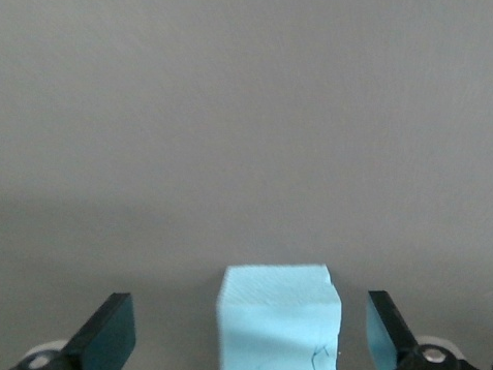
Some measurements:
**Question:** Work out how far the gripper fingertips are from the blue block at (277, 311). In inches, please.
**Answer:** 1.5 in

